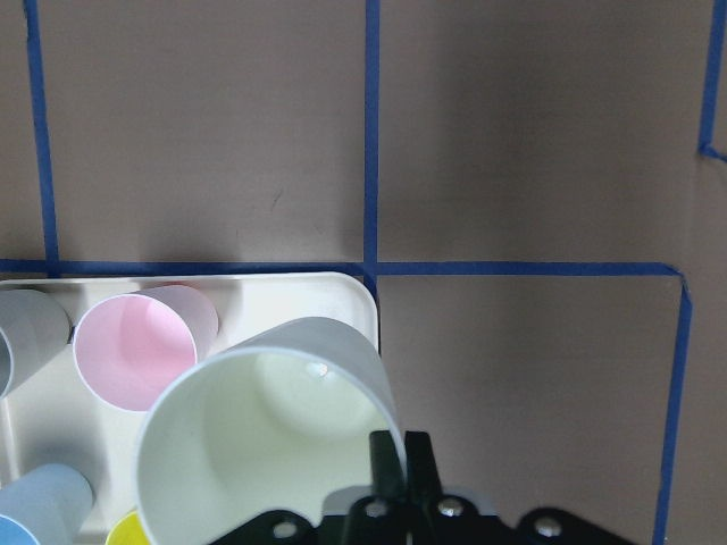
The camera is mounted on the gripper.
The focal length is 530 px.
Would you say the point at <569, 245> or the point at <202, 362> is farther from the camera? Reply in plain English.
The point at <569, 245> is further away.
closer to camera: the point at <115, 388> or the point at <642, 336>? Reply in plain English.
The point at <115, 388> is in front.
what is distance between the point at <59, 472> and the point at <642, 336>
Measure in millimetres. Reply in plain English.
Close to 465 mm.
How far is the point at <202, 362> away from the point at <389, 157> in millimetres? Reply in plain English.
Around 263 mm, point to point.
